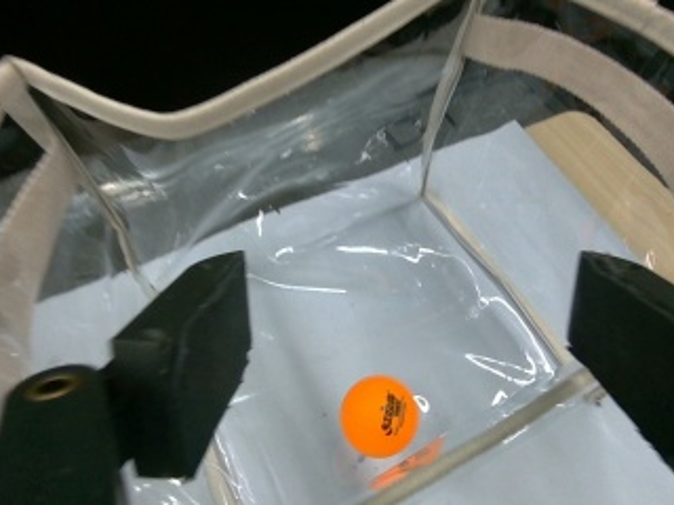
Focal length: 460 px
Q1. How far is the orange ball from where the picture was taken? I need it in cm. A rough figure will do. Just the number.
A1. 30

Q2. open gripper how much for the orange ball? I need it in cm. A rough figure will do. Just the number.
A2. 5

